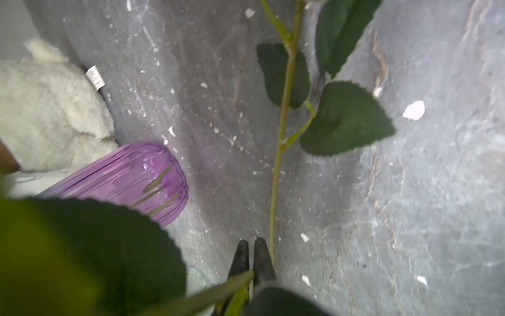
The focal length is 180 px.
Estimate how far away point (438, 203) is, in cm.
8.7
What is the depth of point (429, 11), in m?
0.066
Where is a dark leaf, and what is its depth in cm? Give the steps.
Pixel: (346, 16)
Edge pixels: (319, 16), (358, 39)
Apparent span = sqrt((358 - 319)^2 + (39 - 16)^2) = 45 px
Physical span ≈ 2.1 cm
Depth = focal length * physical span / apparent span = 180 * 2.1 / 45 = 8.4 cm
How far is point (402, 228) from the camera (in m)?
0.101
